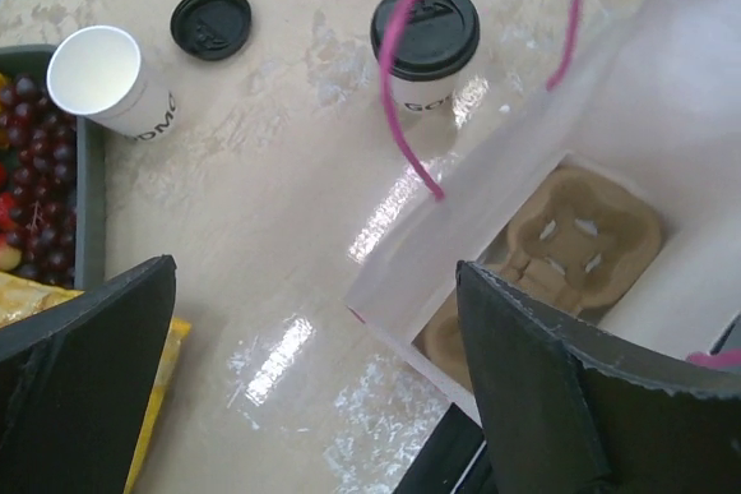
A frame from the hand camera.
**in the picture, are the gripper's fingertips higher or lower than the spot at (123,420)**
The gripper's fingertips are higher in the picture.

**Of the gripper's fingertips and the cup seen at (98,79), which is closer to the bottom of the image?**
The gripper's fingertips are nearer the bottom of the image than the cup seen at (98,79).

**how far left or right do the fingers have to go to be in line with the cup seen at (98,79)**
Just about 0.207 m left.

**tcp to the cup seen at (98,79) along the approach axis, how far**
I'd say 0.291 m.

